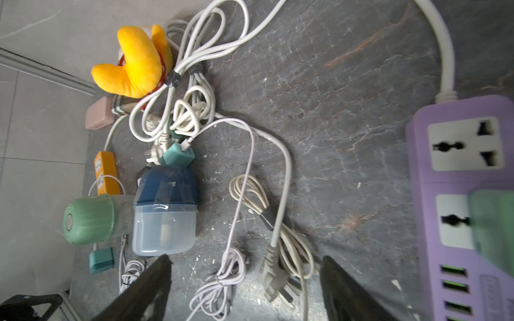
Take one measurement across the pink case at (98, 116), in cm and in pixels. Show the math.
Physical span: about 7.6 cm
Endpoints: (96, 101), (101, 127)
Apparent span = sqrt((101 - 96)^2 + (127 - 101)^2) = 26 px
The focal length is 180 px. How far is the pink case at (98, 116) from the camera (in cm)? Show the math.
Depth = focal length * physical span / apparent span = 180 * 7.6 / 26 = 52.6 cm
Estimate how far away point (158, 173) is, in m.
0.26
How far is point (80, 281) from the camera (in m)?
0.56
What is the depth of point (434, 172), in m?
0.14
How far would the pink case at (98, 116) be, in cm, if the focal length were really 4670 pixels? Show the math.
Depth = focal length * physical span / apparent span = 4670 * 7.6 / 26 = 1365.1 cm
